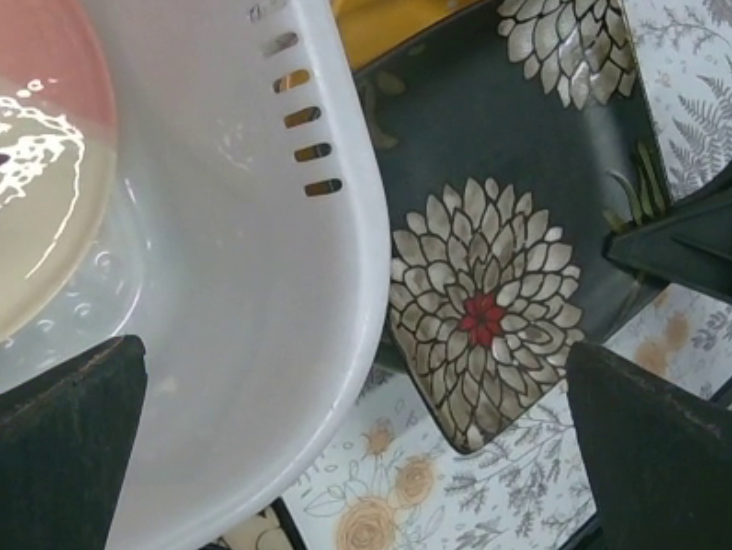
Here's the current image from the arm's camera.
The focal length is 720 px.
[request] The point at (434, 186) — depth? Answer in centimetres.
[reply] Its depth is about 34 cm.
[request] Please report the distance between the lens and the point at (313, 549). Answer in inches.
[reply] 16 in from the camera.
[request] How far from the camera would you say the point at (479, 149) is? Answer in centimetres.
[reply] Its depth is about 35 cm.
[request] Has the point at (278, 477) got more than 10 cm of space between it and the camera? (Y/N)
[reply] Y.
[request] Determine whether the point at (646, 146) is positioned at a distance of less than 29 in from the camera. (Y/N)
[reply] Y.
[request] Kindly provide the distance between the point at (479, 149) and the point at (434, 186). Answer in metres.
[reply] Approximately 0.03 m.
